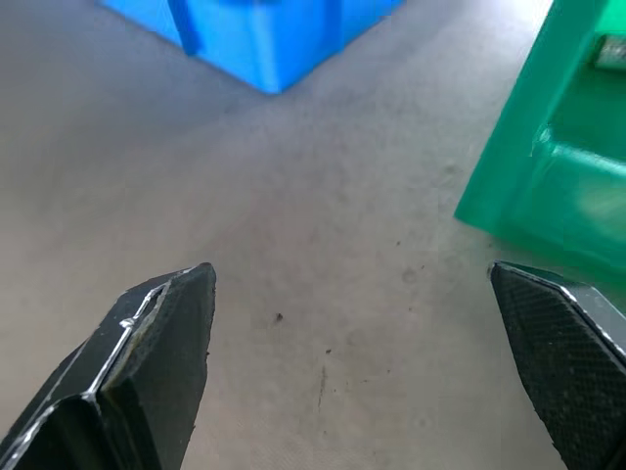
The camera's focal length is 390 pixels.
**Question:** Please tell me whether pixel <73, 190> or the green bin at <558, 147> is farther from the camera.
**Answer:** pixel <73, 190>

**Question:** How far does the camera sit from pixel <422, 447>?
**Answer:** 102 mm

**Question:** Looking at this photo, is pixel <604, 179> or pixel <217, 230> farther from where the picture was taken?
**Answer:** pixel <217, 230>

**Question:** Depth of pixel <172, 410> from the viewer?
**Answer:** 68 mm

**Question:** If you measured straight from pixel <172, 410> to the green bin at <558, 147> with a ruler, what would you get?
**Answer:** 116 mm

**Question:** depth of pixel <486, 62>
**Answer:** 199 mm

